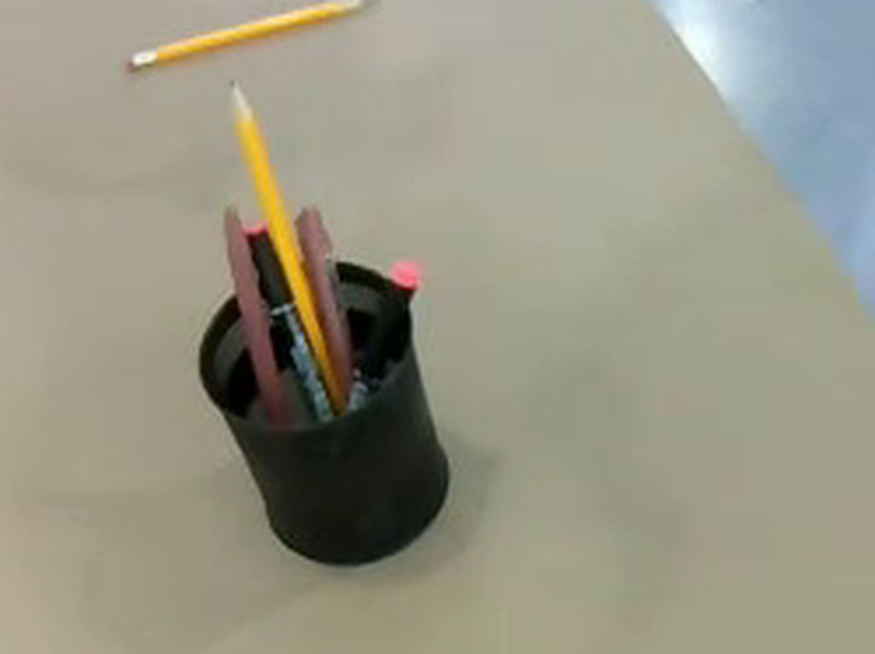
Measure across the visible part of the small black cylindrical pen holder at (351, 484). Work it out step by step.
True span ≈ 7.3 cm
Edge pixels: (239, 449), (423, 390)
Apparent span = √((423 - 239)² + (449 - 390)²) = 193 px
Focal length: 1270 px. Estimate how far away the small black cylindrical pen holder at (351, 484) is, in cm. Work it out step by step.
Distance = focal length × true span / apparent span = 1270 × 7.3 / 193 = 48.0 cm
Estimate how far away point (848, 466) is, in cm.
53.7
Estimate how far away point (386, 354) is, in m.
0.495
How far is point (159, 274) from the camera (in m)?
0.638
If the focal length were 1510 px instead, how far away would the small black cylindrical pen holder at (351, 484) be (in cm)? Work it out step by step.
Distance = focal length × true span / apparent span = 1510 × 7.3 / 193 = 57.1 cm
